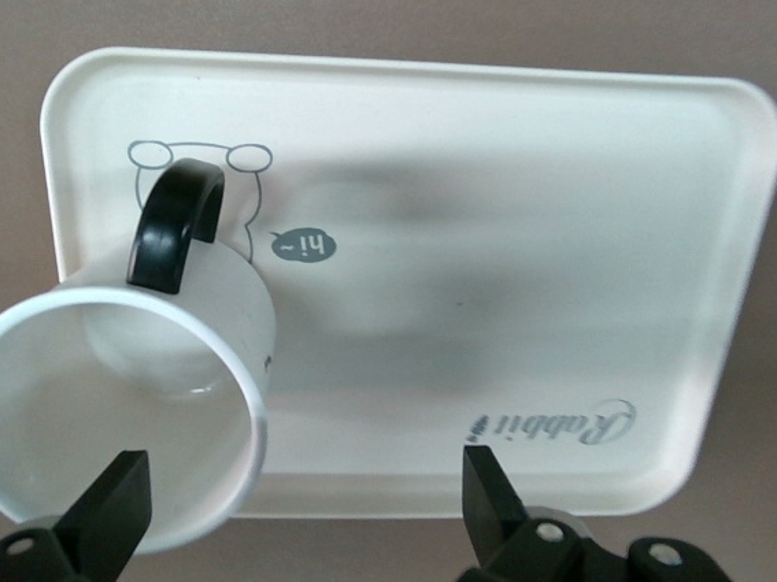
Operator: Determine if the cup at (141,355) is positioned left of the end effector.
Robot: Yes.
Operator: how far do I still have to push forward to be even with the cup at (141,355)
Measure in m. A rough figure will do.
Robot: 0.08 m.
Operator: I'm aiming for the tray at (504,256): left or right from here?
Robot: Right.
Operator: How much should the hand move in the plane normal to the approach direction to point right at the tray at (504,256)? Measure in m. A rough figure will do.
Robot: Right 0.08 m, up 0.06 m.
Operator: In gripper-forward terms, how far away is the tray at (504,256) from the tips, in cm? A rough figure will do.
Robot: 8 cm.
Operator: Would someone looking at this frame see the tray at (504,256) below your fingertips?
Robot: No.
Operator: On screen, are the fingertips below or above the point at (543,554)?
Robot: Above.
